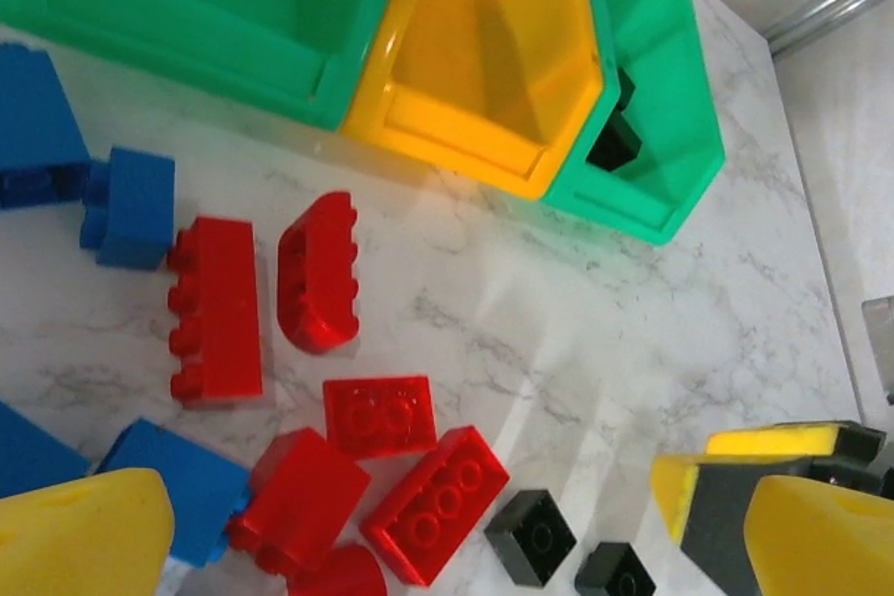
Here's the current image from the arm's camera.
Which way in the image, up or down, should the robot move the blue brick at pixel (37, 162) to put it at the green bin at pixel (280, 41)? Up
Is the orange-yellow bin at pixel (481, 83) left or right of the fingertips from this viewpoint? Right
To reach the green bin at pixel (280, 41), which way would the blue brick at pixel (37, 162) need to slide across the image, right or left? Right
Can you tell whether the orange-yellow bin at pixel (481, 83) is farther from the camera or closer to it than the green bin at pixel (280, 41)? Farther
